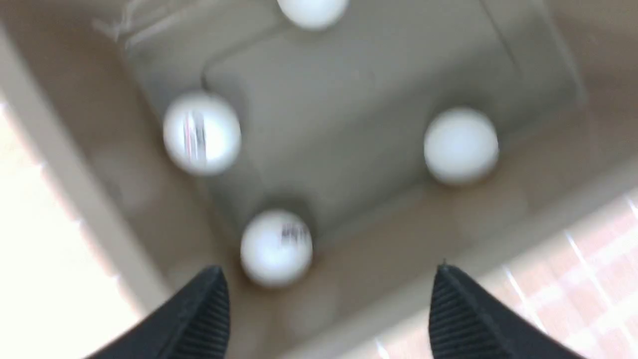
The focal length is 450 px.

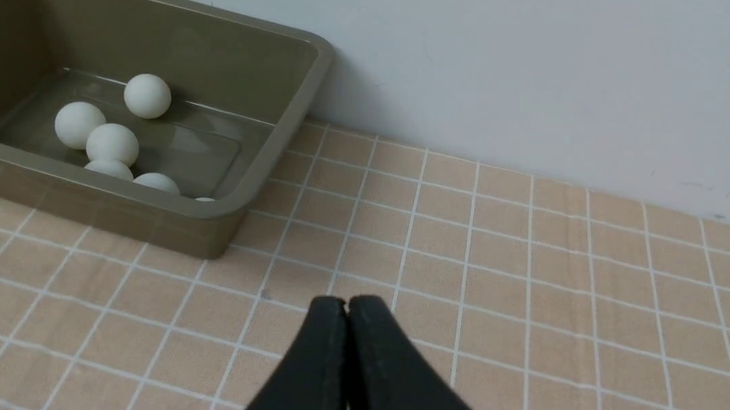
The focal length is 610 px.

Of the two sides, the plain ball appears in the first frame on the right.
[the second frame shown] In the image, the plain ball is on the left.
